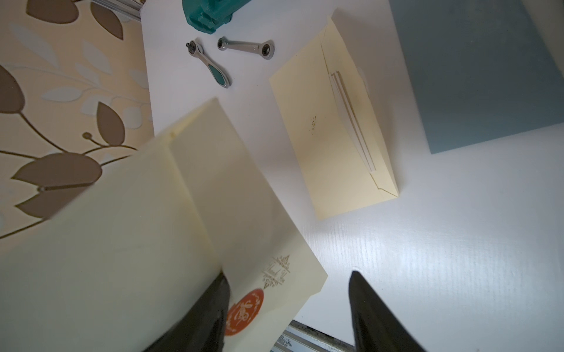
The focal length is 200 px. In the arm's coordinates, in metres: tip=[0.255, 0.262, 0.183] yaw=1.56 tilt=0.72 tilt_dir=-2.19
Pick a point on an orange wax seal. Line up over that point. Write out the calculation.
Orange wax seal: at (244, 310)
Where the gripper would land: (373, 208)
Offset right in the image ≈ -0.022 m
Offset up in the image ≈ -0.017 m
Image right, in the arm's axes = (cos(yaw), sin(yaw)) = (cos(1.56), sin(1.56)) = (0.011, 1.000)
Image up, in the arm's axes = (-sin(yaw), cos(yaw)) = (-1.000, 0.011)
Move = offset right * image right + offset up * image up = -0.022 * (0.011, 1.000) + (-0.017) * (-1.000, 0.011) = (0.017, -0.022) m
Goal = tip + move = (0.255, 0.262) + (0.017, -0.022) = (0.272, 0.240) m
Distance to move = sqrt(0.017^2 + (-0.022)^2) = 0.028 m
Lined up to begin with (within 0.02 m)? 0.028 >= 0.02, so no
